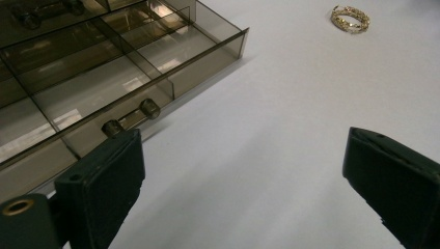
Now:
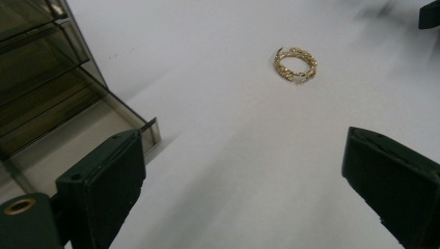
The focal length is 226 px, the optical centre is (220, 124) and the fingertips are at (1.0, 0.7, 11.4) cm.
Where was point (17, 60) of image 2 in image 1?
out of view
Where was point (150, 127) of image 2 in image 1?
[244, 35]
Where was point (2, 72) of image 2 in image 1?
out of view
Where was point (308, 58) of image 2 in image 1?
[361, 16]
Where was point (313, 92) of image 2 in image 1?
[367, 42]
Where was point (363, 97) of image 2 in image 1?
[413, 48]
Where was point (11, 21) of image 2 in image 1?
out of view
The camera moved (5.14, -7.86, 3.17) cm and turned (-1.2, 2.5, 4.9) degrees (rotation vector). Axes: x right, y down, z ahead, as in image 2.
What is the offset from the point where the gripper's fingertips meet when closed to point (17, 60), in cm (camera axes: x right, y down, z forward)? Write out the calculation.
Match in image 1: out of view, so can't triangulate
Depth ≈ 12.8 cm
Right of the camera = (x - centre x) * depth / focal length = (17 - 220) * 12.8 / 226 = -11.5 cm
Down from the camera = (y - centre y) * depth / focal length = (60 - 124) * 12.8 / 226 = -3.6 cm
Offset = (right, down, depth) - fingertips = (-11.5, -3.6, 12.8) - (1.0, 0.7, 11.4) = (-12.5, -4.3, 1.4) cm
If I closed now, would that point be between the fingertips? no
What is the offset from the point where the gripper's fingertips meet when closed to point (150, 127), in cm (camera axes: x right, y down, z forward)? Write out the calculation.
Match in image 1: (244, 35)
Lens distortion: small
Without the rotation = (244, 35) rotated by (1.2, -2.5, -4.9) degrees = (226, 28)
Shift in y = 28 - 127 = -99 px
Pixels from centre = 28 - 124 = -96 px
Depth = (focal length * move down - pixels from centre * move ahead) / shift = (226 * (-7.86) - (-96) * 3.17) / (-99) = (-1776.36 - (-304.32)) / (-99) = -1472.04 / (-99) = 14.9 cm
Right of the camera = (x - centre x) * depth / focal length = (150 - 220) * 14.9 / 226 = -4.6 cm
Down from the camera = (y - centre y) * depth / focal length = (127 - 124) * 14.9 / 226 = 0.2 cm
Offset = (right, down, depth) - fingertips = (-4.6, 0.2, 14.9) - (1.0, 0.7, 11.4) = (-5.6, -0.5, 3.5) cm
If I closed now, would that point be between the fingertips? no
